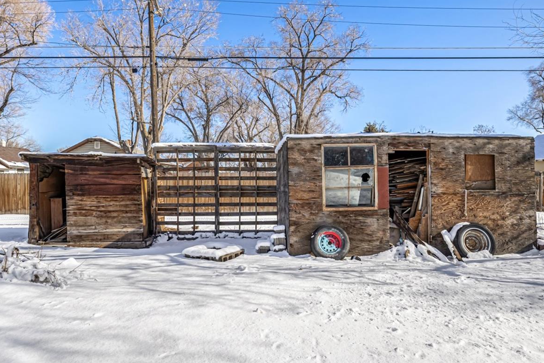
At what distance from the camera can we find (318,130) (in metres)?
29.8

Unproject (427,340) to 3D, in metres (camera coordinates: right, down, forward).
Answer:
(1.57, 1.60, 3.19)

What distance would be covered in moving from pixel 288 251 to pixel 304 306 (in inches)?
134

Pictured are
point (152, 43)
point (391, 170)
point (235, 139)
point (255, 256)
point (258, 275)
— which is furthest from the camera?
point (235, 139)

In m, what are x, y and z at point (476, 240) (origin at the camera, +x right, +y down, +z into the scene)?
(4.89, 1.40, 7.58)

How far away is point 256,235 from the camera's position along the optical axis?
9.77 m

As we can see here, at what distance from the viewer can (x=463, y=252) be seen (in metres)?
7.35

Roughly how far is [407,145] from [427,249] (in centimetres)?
251

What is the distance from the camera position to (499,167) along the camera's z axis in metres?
7.84

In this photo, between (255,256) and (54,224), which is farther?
(54,224)

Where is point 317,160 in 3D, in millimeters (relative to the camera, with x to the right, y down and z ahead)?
(1061, -505, 7352)

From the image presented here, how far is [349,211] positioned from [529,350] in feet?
14.7

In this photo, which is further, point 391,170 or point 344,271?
point 391,170

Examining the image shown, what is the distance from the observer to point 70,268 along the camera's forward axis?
222 inches

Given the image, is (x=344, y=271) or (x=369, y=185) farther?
(x=369, y=185)

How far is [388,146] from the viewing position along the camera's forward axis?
296 inches

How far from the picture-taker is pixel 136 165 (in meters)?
8.02

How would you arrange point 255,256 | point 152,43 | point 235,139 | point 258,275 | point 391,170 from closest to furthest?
point 258,275
point 255,256
point 391,170
point 152,43
point 235,139

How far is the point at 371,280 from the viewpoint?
5269 mm

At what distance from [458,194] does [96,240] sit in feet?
30.7

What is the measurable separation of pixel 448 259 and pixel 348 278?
3106mm

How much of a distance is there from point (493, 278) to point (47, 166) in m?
11.2

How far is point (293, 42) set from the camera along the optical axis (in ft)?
79.0
